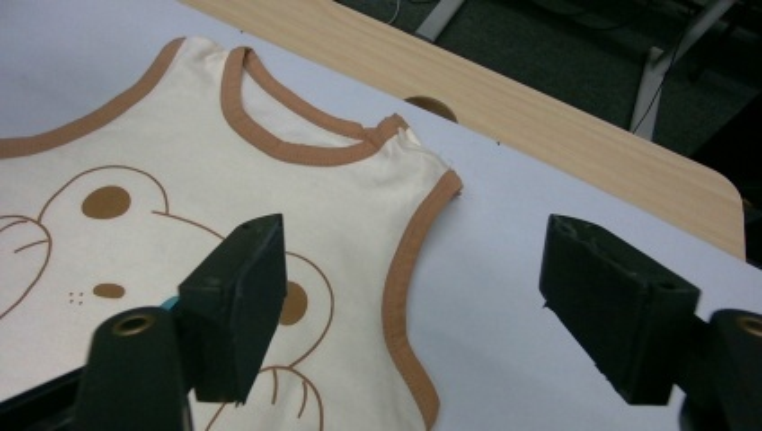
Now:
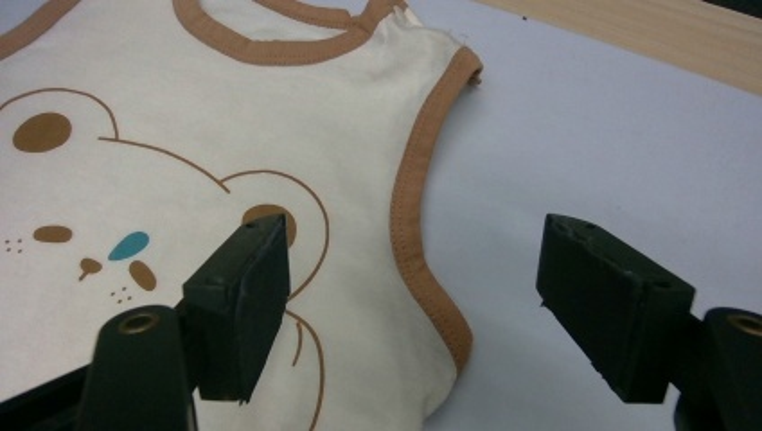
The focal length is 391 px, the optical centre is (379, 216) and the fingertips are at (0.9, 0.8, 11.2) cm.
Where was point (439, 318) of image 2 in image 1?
[415, 386]
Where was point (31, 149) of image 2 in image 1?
[96, 216]
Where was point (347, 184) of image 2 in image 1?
[351, 270]
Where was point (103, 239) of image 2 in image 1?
[150, 299]
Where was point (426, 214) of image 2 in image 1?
[411, 300]
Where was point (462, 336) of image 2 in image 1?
[432, 402]
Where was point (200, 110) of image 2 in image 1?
[237, 196]
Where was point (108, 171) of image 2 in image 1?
[158, 241]
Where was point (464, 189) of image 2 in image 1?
[442, 282]
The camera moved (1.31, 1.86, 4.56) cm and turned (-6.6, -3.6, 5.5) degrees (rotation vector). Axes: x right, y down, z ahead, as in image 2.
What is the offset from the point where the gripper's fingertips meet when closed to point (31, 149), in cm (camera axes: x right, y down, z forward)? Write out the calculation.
Same point in image 1: (96, 216)
Lens distortion: small
Without the rotation = (96, 216) rotated by (6.6, 3.6, -5.5) degrees = (130, 197)
Disparity in x = 130 - 31 = 99 px
Pixels from centre = 130 - 379 = -249 px
Depth = (focal length · move right - pixels from centre · move ahead) / disparity = (391 · 1.31 - (-249) · 4.56) / 99 = (512.21 - (-1135.44)) / 99 = 1647.65 / 99 = 16.6 cm
Right of the camera = (x - centre x) · depth / focal length = (31 - 379) · 16.6 / 391 = -14.8 cm
Down from the camera = (y - centre y) · depth / focal length = (149 - 216) · 16.6 / 391 = -2.8 cm
From the fingertips = (right, down, depth) - fingertips = (-14.8, -2.8, 16.6) - (0.9, 0.8, 11.2) = (-15.7, -3.6, 5.4) cm
Would the fingertips close on that exact spot? no
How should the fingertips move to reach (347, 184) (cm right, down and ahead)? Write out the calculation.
Same point in image 1: (351, 270)
Lens distortion: small
Without the rotation = (351, 270) rotated by (6.6, 3.6, -5.5) degrees = (379, 226)
Disparity in y = 226 - 184 = 42 px
Pixels from centre = 226 - 216 = 10 px
Depth = (focal length · move down - pixels from centre · move ahead) / disparity = (391 · 1.86 - 10 · 4.56) / 42 = (727.26 - 45.6) / 42 = 681.66 / 42 = 16.2 cm
Right of the camera = (x - centre x) · depth / focal length = (347 - 379) · 16.2 / 391 = -1.3 cm
Down from the camera = (y - centre y) · depth / focal length = (184 - 216) · 16.2 / 391 = -1.3 cm
From the fingertips = (right, down, depth) - fingertips = (-1.3, -1.3, 16.2) - (0.9, 0.8, 11.2) = (-2.2, -2.1, 5.0) cm
Would the fingertips close on that exact spot? no
